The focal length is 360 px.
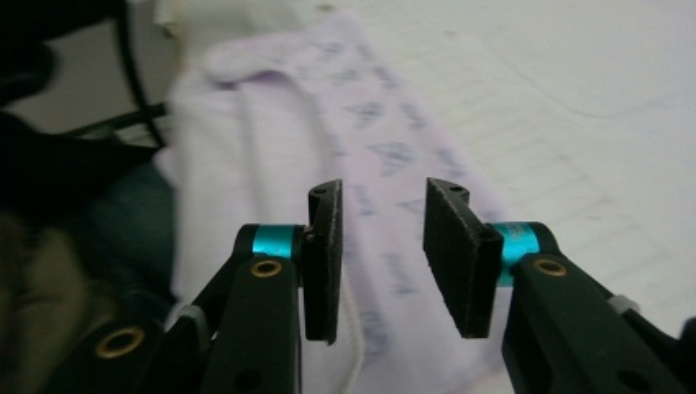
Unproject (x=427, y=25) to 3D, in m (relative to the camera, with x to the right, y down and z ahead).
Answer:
(0.080, -0.171, 0.355)

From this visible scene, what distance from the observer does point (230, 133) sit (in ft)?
0.966

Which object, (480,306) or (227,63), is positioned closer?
(480,306)

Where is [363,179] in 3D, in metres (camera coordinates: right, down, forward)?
(0.011, -0.011, 0.243)

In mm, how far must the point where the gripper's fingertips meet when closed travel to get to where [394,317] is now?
91

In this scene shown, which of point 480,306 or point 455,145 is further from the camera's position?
point 455,145

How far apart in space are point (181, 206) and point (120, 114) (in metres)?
1.343

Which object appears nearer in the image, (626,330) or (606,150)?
(626,330)

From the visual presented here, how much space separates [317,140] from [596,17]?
28.0 centimetres

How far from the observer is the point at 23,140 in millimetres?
335

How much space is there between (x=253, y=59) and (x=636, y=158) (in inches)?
13.00

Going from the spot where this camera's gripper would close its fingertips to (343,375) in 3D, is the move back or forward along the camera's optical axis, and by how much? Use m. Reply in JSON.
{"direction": "forward", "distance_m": 0.057}

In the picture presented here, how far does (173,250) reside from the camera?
1.214 ft

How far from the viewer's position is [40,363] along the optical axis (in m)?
0.255

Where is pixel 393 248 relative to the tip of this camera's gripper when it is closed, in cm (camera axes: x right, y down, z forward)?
(1.8, 2.4, 9.5)

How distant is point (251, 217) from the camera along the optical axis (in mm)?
237

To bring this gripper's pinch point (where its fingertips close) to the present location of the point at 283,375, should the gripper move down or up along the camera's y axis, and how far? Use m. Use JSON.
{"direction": "down", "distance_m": 0.017}

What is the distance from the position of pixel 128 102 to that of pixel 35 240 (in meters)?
1.266

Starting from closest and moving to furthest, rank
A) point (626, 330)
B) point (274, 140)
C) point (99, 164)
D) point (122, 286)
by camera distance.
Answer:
1. point (626, 330)
2. point (274, 140)
3. point (122, 286)
4. point (99, 164)

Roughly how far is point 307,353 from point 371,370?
33 millimetres

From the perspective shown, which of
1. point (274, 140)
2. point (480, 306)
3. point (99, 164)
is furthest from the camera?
point (99, 164)

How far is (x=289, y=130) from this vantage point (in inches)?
11.24

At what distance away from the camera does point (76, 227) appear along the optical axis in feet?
1.215

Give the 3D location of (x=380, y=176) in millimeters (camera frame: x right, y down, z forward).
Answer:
(22, -13, 242)

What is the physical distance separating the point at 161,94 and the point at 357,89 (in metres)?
1.354

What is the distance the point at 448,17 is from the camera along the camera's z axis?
1.178ft

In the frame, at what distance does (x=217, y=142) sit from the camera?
0.290 m
